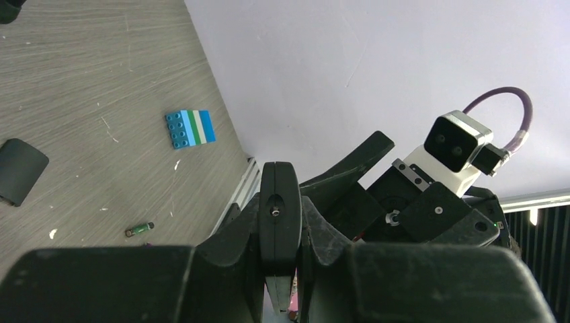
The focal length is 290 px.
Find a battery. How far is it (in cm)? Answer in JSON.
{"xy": [139, 229], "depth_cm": 39.4}
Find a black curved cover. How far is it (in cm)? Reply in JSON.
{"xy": [24, 161], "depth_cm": 27.7}
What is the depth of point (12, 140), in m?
0.272
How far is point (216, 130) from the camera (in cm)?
67.9
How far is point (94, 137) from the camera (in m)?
0.362
